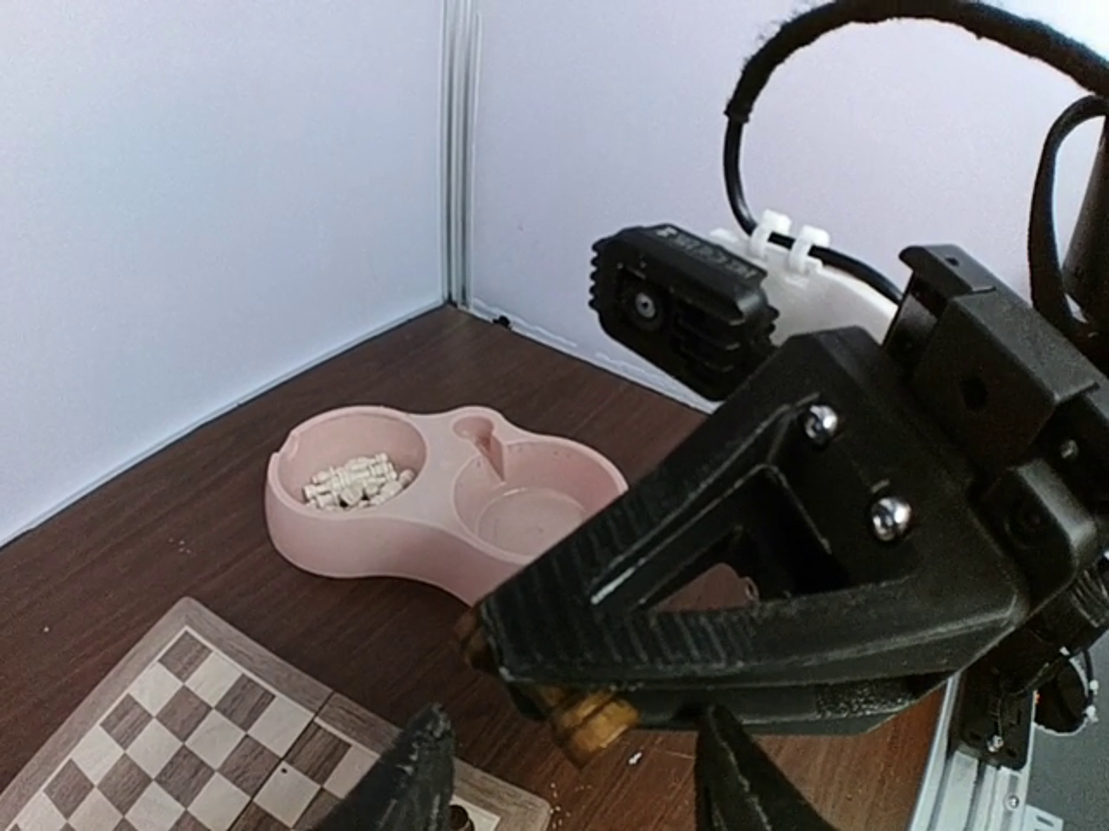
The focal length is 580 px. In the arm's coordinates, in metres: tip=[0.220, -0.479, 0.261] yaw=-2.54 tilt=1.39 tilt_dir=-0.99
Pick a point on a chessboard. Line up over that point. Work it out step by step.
Chessboard: pixel (201, 736)
Spot straight below the gripper: (576, 735)
Offset right in the picture ~ -0.200 m
Offset up in the picture ~ 0.068 m
Picture right, in the arm's axes = (cos(yaw), sin(yaw)) = (cos(-2.54), sin(-2.54)) = (-0.824, -0.566)
Picture up, in the arm's axes = (-sin(yaw), cos(yaw)) = (0.566, -0.824)
Move = offset right * picture right + offset up * picture up = -0.200 * (-0.824, -0.566) + 0.068 * (0.566, -0.824) = (0.203, 0.057) m
Goal = tip + move = (0.220, -0.479) + (0.203, 0.057) = (0.423, -0.422) m
Length of the move = sqrt(0.203**2 + 0.057**2) = 0.211 m
Lined up before moving (within 0.02 m)? 0.211 >= 0.02, so no
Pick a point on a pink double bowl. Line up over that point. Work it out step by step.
Pink double bowl: pixel (498, 492)
Spot straight below the gripper: (576, 735)
Offset right in the picture ~ -0.045 m
Offset up in the picture ~ 0.314 m
Picture right, in the arm's axes = (cos(yaw), sin(yaw)) = (cos(-2.54), sin(-2.54)) = (-0.824, -0.566)
Picture up, in the arm's axes = (-sin(yaw), cos(yaw)) = (0.566, -0.824)
Move = offset right * picture right + offset up * picture up = -0.045 * (-0.824, -0.566) + 0.314 * (0.566, -0.824) = (0.215, -0.233) m
Goal = tip + move = (0.220, -0.479) + (0.215, -0.233) = (0.435, -0.712) m
Length of the move = sqrt(0.215**2 + (-0.233)**2) = 0.317 m
Lined up before moving (within 0.02 m)? 0.317 >= 0.02, so no
